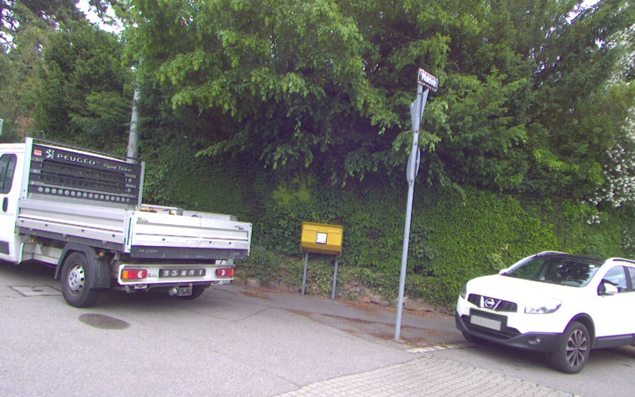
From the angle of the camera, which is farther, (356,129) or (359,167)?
(356,129)

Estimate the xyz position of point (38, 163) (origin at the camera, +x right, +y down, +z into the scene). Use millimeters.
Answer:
(-4331, -503, 7441)

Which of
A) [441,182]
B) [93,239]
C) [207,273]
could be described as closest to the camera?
[93,239]

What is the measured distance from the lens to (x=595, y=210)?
33.2 feet

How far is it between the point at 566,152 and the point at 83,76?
11.3 m

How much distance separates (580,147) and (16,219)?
10.6 meters

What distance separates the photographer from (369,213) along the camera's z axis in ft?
31.3

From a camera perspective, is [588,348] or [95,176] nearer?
[588,348]

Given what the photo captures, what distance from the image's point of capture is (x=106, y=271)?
606 centimetres

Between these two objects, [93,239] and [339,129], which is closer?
[93,239]

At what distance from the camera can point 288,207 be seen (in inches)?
383

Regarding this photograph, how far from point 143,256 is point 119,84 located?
7.61 meters

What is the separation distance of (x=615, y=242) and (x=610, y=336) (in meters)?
5.37

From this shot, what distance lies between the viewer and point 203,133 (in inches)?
399

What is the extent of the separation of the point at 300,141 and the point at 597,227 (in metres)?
7.30

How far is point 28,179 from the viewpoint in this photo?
23.9 ft

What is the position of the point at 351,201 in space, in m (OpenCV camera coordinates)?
(0.72, 0.07, 9.65)

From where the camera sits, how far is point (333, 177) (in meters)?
8.99

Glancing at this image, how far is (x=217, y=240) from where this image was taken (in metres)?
6.66

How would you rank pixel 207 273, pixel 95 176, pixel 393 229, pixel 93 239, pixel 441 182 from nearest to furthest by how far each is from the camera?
pixel 93 239
pixel 207 273
pixel 95 176
pixel 441 182
pixel 393 229

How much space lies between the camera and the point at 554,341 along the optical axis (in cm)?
562

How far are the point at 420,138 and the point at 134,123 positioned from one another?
6.61m

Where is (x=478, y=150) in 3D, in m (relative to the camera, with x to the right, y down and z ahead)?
(3.08, -0.89, 8.62)
